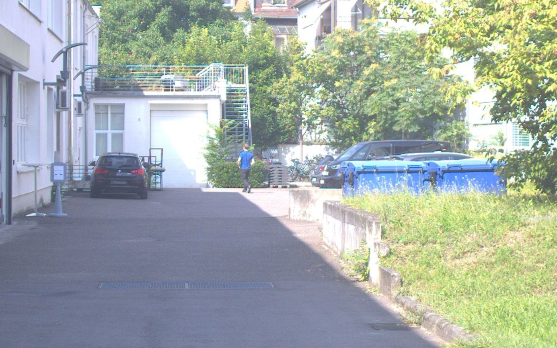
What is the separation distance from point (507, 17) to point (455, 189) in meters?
4.25

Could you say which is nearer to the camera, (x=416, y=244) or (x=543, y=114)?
(x=416, y=244)

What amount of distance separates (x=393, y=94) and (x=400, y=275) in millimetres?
48743

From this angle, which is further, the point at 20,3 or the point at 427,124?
the point at 427,124

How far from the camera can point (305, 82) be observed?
213 ft

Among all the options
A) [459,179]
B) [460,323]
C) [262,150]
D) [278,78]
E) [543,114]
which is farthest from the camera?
[278,78]

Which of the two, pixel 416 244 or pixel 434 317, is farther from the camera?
pixel 416 244

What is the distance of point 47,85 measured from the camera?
34.3m

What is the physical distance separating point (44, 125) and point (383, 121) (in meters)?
32.4

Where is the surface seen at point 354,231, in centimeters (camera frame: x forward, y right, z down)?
(1930, 106, 80)

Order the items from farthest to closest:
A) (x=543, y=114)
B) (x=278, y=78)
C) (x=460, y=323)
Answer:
(x=278, y=78)
(x=543, y=114)
(x=460, y=323)

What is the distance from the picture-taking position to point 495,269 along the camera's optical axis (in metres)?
14.9

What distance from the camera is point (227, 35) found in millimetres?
74214

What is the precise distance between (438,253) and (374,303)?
1069 millimetres

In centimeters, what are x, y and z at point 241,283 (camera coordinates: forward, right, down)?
(1694, -45, 133)

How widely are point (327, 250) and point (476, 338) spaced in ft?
33.1

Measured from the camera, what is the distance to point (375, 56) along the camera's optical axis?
64.5 meters

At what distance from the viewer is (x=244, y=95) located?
69.1 meters

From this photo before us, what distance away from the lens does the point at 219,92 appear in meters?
58.3

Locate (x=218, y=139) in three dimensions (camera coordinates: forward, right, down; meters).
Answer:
(58.69, -2.54, -1.45)

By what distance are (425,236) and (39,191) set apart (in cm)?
1681

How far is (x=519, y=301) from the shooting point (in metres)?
12.9

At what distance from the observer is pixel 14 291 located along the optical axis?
51.1 feet
